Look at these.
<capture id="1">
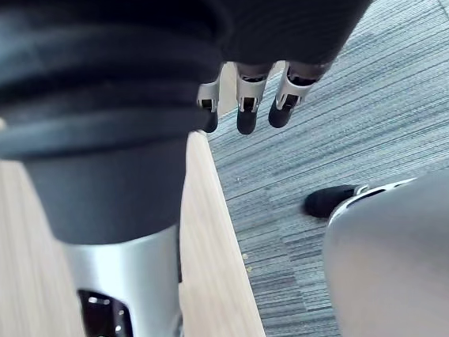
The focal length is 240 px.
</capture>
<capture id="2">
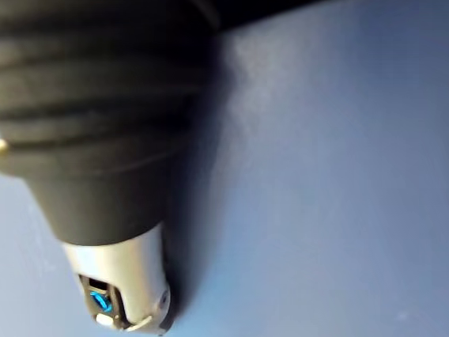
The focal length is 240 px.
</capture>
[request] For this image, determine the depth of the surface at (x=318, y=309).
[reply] 11.1 centimeters, roughly.
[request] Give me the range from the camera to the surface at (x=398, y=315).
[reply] Looks like 10.3 centimeters.
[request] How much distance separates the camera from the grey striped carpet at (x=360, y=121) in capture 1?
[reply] Roughly 58.1 centimeters from the viewpoint.
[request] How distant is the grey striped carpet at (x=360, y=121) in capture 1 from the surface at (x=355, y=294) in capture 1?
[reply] That's roughly 51.6 centimeters.
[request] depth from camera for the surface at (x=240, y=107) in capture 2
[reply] The depth is 10.4 centimeters.
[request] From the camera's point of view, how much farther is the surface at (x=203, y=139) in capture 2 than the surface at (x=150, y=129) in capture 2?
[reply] About 4.8 centimeters further away.
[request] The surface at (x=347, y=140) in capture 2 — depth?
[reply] Estimated at 9.7 centimeters.
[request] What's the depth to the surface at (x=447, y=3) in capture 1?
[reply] Somewhere near 55.7 centimeters.
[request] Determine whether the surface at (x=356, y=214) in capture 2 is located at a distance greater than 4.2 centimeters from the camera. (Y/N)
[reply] Y.
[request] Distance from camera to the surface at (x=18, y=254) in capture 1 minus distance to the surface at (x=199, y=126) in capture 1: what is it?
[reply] Roughly 20.9 centimeters farther from the camera.
